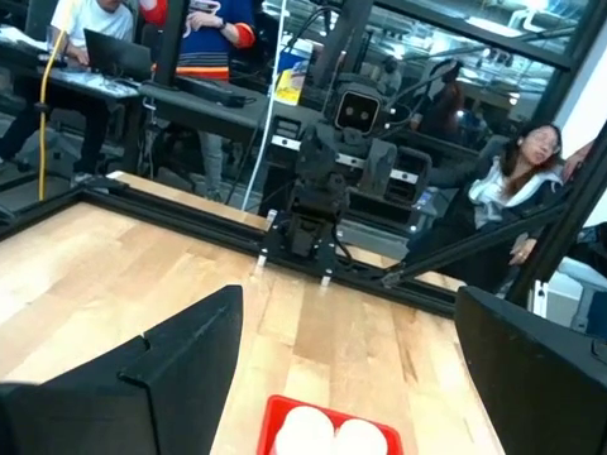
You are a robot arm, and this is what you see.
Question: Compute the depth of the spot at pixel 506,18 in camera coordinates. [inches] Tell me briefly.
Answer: 135.9 in, roughly.

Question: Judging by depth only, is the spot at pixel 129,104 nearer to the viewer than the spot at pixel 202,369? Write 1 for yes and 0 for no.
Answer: 0

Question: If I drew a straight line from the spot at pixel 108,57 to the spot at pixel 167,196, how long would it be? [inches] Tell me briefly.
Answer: ~65.6 in

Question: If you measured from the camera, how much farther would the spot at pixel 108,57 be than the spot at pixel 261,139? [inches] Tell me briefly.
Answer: Around 41.4 in, I think.

